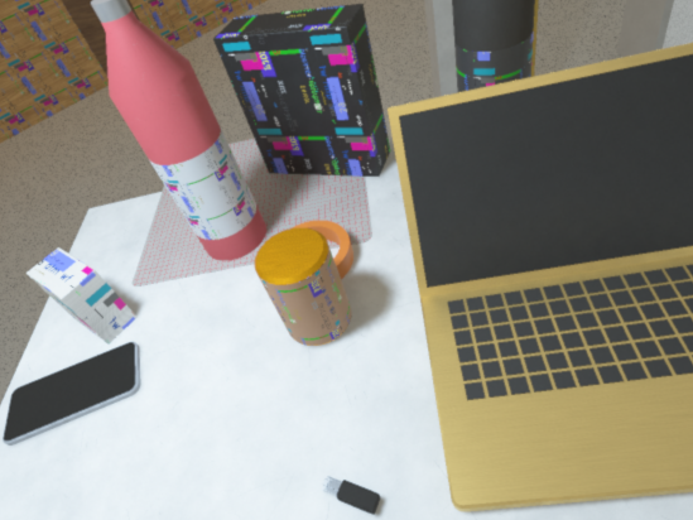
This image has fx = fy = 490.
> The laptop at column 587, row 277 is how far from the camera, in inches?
approx. 19.3 in
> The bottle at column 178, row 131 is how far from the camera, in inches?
approx. 20.1 in
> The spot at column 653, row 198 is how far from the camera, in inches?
approx. 18.4 in
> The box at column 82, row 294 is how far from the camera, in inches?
approx. 21.4 in
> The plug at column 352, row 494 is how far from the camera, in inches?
approx. 15.7 in
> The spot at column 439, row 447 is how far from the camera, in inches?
approx. 16.5 in
